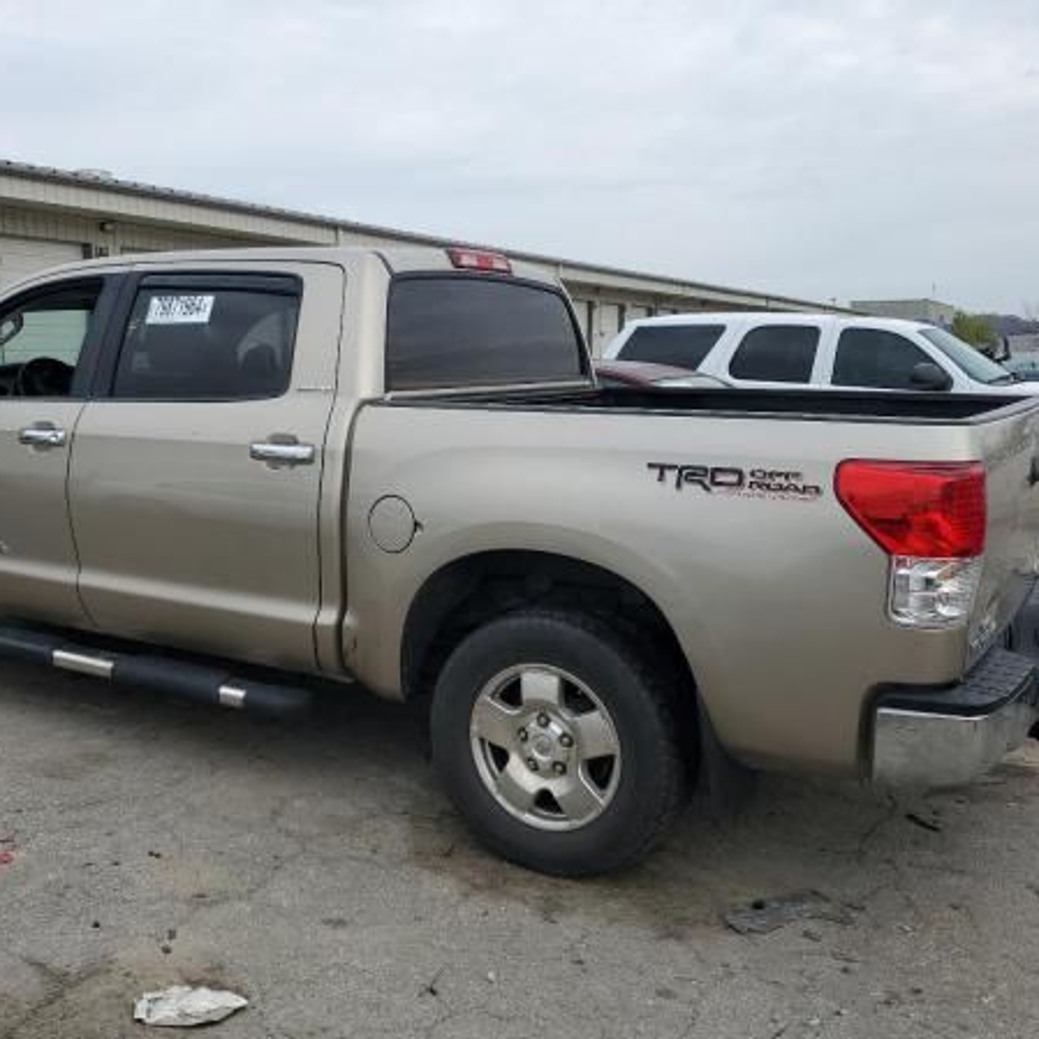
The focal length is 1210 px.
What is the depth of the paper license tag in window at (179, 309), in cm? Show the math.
Edges: (146, 310), (212, 309)
True span ~ 24.2 cm
Span in the image = sqrt((212 - 146)**2 + (310 - 309)**2) = 66 px
Depth = focal length * true span / span in the image = 1210 * 24.2 / 66 = 443.7 cm
